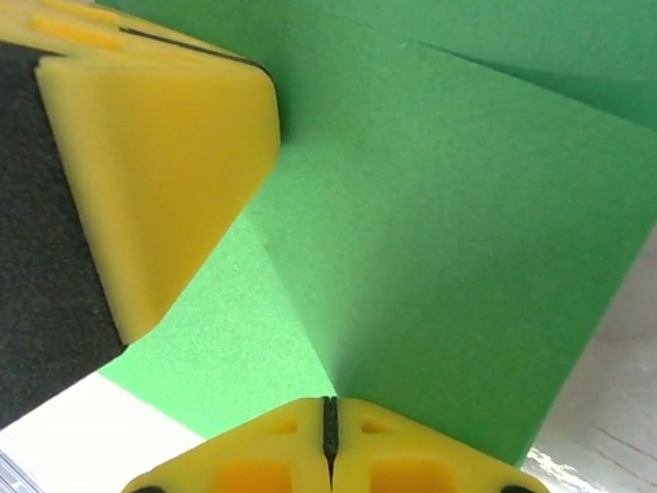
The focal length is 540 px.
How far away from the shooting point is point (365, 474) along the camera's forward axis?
68 mm

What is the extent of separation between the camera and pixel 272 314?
4.07 inches

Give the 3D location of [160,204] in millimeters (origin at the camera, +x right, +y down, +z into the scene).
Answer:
(-19, -5, 61)

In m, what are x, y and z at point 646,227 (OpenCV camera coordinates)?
(0.038, -0.002, 0.063)

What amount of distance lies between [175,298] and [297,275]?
3.1cm

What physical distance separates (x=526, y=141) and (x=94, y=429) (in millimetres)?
184

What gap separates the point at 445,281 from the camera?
0.08 m

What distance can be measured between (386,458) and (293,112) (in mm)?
52

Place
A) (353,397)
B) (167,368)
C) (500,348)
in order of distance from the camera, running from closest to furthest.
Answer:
1. (500,348)
2. (353,397)
3. (167,368)

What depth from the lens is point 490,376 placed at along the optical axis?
8.2 cm

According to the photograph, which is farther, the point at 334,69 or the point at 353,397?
the point at 353,397

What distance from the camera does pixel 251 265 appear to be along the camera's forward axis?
0.10 meters

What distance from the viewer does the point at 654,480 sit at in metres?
0.08

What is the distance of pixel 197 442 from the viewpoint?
0.497 ft

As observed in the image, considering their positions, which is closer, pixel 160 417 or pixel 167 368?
pixel 167 368

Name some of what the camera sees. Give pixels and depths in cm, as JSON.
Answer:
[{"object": "green paper", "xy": [466, 198], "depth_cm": 7.3}]

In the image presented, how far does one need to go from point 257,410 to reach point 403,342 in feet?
0.15

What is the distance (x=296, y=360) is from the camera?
105mm
